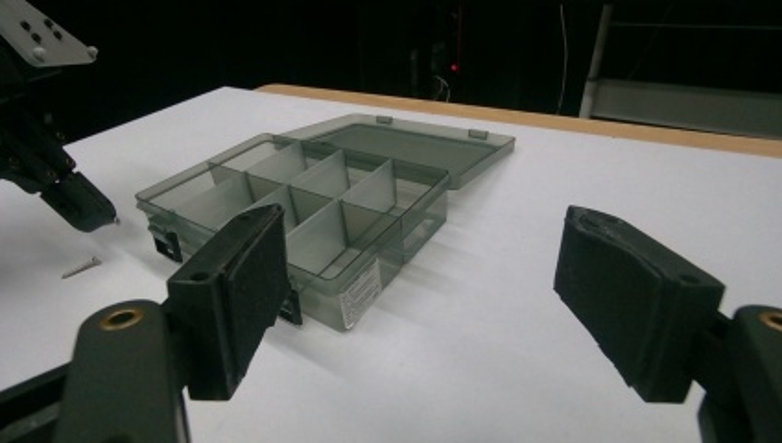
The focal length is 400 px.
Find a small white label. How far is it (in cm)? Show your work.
Location: (356, 299)
Edge pixels: (343, 314), (379, 272)
Size in the image = √((379 - 343)² + (314 - 272)²) = 55 px
True size ≈ 3.2 cm
Distance from the camera = focal length × true size / size in the image = 400 × 3.2 / 55 = 23.3 cm
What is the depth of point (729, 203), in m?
0.300
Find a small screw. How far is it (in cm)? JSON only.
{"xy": [93, 263], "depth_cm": 29.6}
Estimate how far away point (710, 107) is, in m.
1.347
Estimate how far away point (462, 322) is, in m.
0.224
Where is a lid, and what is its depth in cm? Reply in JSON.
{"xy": [454, 150], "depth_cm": 39.7}
